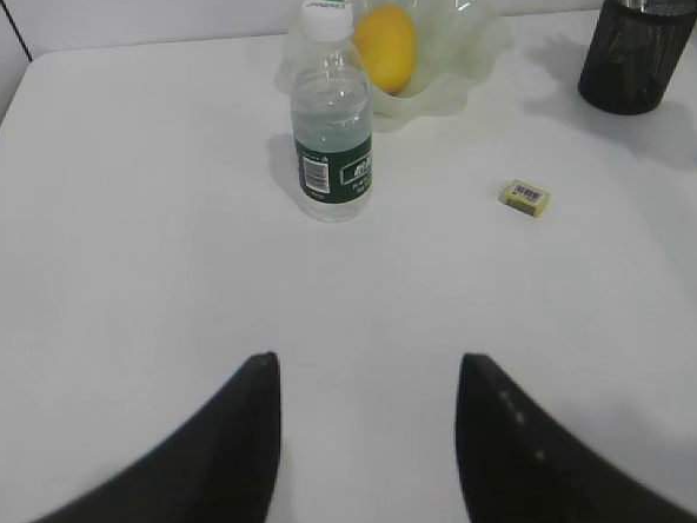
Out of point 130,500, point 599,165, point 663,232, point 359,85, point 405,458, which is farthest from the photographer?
point 599,165

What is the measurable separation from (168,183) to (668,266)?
409 mm

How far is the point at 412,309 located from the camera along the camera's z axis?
0.418 metres

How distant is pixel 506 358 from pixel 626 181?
21.1 centimetres

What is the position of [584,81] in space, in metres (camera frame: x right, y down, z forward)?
(0.229, -0.175, 0.558)

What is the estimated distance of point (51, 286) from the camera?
441 mm

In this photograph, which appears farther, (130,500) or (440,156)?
(440,156)

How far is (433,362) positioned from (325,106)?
18.8 centimetres

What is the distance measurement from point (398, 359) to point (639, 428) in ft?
0.500

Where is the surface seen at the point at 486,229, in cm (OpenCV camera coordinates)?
(11.1, -2.6, 46.3)

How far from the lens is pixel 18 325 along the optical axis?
1.377ft

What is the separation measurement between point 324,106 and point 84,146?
0.899ft

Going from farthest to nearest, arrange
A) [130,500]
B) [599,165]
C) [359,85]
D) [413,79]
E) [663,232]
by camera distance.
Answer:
[413,79], [599,165], [663,232], [359,85], [130,500]

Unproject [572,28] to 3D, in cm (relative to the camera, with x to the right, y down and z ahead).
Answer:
(25.2, -26.1, 64.3)

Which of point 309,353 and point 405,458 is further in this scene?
point 309,353

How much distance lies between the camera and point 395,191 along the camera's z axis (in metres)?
0.492

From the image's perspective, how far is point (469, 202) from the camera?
482mm

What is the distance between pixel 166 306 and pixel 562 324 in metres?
0.282

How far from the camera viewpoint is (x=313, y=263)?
446 mm

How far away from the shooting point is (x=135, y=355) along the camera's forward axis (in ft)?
1.318

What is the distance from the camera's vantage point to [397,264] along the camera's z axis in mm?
443

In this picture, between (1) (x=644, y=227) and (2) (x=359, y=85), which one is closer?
(2) (x=359, y=85)

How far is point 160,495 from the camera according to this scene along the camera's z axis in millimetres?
71
